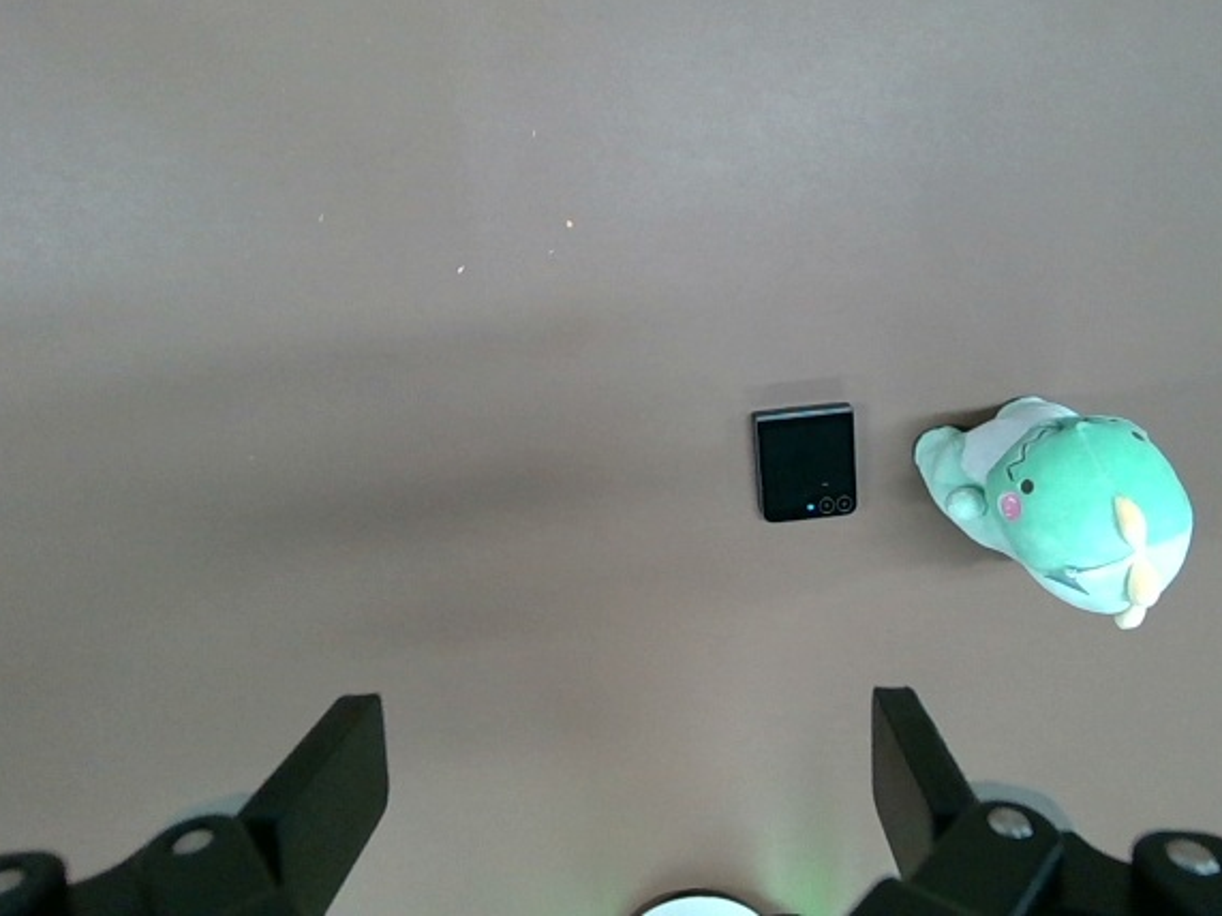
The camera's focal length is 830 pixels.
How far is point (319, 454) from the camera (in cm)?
59.0
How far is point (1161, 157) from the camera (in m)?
0.56
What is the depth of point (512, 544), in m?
0.61
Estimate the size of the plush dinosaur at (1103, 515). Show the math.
Actual size ≈ 14.7 cm
Opposite edges: (977, 429), (1180, 568)
Size in the image = √((1180 − 977)² + (568 − 429)²) = 246 px
